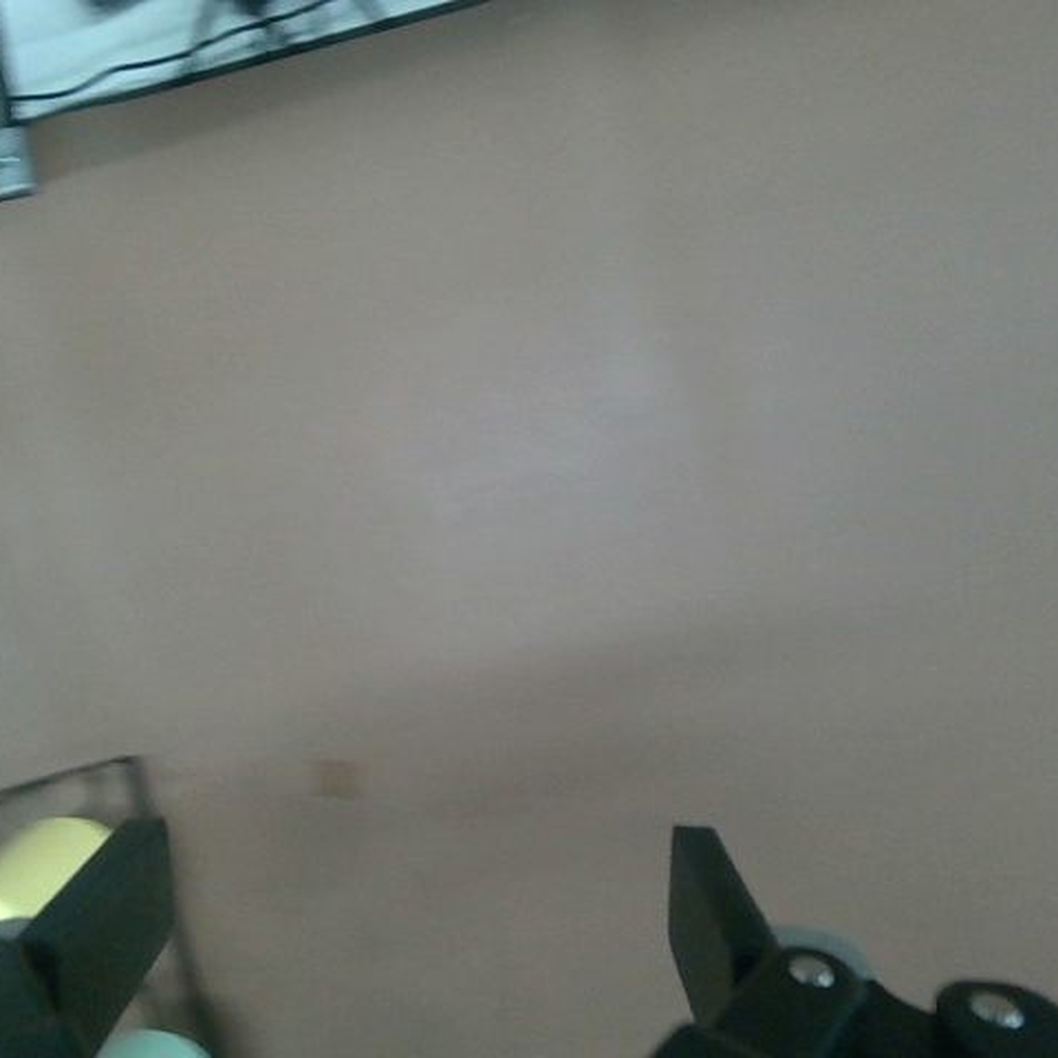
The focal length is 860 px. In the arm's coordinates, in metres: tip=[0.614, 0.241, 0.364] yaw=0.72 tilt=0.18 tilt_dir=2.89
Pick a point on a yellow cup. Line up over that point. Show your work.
Yellow cup: at (5, 884)
Going straight down, the gripper lands at: (523, 650)
Offset right in the image ≈ -0.257 m
Offset up in the image ≈ -0.108 m
Image right, in the arm's axes = (cos(yaw), sin(yaw)) = (cos(0.72), sin(0.72)) = (0.752, 0.659)
Image up, in the arm's axes = (-sin(yaw), cos(yaw)) = (-0.659, 0.752)
Move = offset right × image right + offset up × image up = -0.257 × (0.752, 0.659) + (-0.108) × (-0.659, 0.752) = (-0.122, -0.251) m
Goal = tip + move = (0.614, 0.241) + (-0.122, -0.251) = (0.492, -0.010) m
Length of the move = √((-0.122)² + (-0.251)²) = 0.279 m
Lined up already (within 0.02 m)? 0.279 ≥ 0.02, so no
